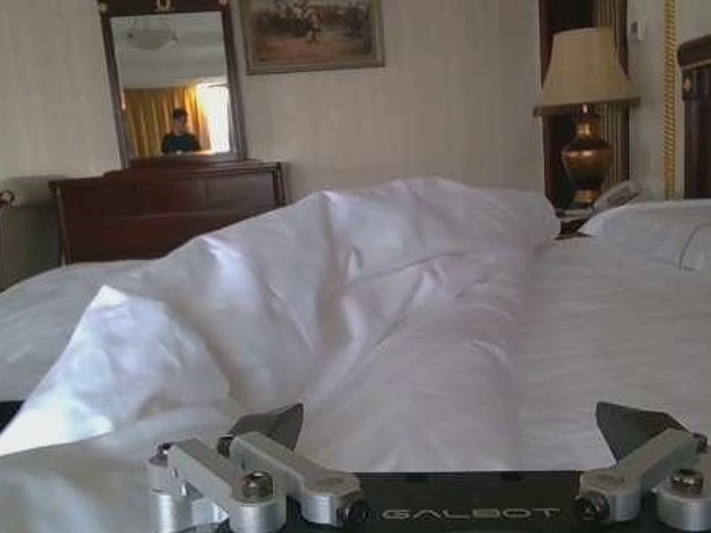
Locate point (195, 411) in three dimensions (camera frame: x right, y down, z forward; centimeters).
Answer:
(-8.4, 7.7, 35.0)

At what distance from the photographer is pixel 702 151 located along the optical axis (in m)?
2.013

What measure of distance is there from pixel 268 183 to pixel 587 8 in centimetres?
196.7

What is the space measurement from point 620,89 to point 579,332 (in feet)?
5.431

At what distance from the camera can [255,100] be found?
3705mm

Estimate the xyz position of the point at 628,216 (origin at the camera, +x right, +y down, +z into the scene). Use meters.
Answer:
(0.789, -0.144, 1.801)

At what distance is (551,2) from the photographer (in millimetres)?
3463

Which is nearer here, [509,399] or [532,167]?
[509,399]

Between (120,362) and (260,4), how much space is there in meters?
3.569

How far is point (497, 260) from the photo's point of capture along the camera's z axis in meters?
0.999

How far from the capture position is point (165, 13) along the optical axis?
3.574 metres

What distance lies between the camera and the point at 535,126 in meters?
3.745

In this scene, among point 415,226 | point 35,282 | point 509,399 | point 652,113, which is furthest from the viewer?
point 652,113

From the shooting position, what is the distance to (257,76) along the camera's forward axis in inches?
144.99

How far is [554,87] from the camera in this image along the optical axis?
249.2 centimetres

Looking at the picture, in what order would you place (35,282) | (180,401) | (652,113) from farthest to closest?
(652,113) > (35,282) > (180,401)

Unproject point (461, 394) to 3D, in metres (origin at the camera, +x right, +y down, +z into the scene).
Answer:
(0.092, 0.110, 0.549)

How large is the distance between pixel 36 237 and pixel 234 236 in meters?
3.197

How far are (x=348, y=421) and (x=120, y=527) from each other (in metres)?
0.309

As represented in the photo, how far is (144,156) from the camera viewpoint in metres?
3.717

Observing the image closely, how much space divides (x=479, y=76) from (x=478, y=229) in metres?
2.931

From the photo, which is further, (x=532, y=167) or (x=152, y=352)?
(x=532, y=167)

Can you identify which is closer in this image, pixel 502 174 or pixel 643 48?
pixel 643 48
